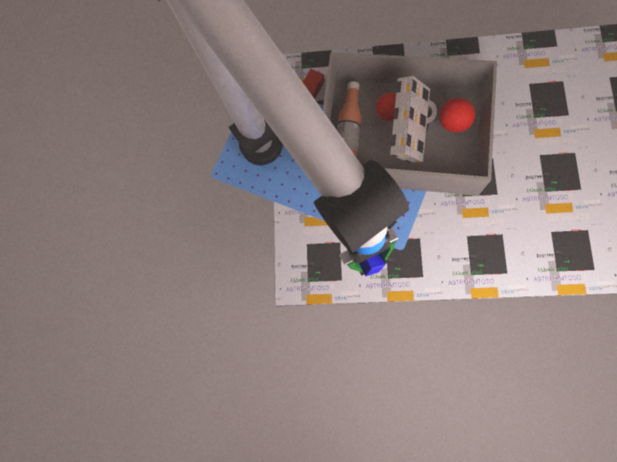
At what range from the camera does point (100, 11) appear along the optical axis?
2303mm

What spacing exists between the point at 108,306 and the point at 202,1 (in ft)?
5.60

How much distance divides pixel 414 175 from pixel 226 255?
107.8cm

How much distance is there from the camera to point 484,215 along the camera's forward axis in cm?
115.8

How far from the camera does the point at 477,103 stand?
1220 mm

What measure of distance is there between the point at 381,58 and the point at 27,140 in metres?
1.82

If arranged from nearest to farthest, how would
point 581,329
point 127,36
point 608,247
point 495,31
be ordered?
point 608,247 < point 581,329 < point 495,31 < point 127,36

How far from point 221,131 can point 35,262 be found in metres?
1.00

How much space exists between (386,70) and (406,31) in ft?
3.43

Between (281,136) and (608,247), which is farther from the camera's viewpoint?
(608,247)

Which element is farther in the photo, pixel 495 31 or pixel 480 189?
pixel 495 31

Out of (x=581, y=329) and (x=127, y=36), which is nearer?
(x=581, y=329)

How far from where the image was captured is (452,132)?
3.969ft

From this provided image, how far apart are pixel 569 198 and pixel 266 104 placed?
0.90 m

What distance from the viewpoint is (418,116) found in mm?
1093

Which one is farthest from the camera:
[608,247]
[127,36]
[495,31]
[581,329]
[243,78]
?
[127,36]

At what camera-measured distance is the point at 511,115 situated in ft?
3.96

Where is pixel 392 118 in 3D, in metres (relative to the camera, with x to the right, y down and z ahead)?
(0.214, -0.287, 1.199)

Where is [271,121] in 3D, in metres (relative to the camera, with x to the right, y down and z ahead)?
(-0.045, -0.136, 0.578)

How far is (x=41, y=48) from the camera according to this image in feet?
7.52

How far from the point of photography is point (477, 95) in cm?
122.5

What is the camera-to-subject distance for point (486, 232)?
45.20 inches

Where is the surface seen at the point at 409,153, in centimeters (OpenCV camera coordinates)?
(23.2, -17.7, 107.1)
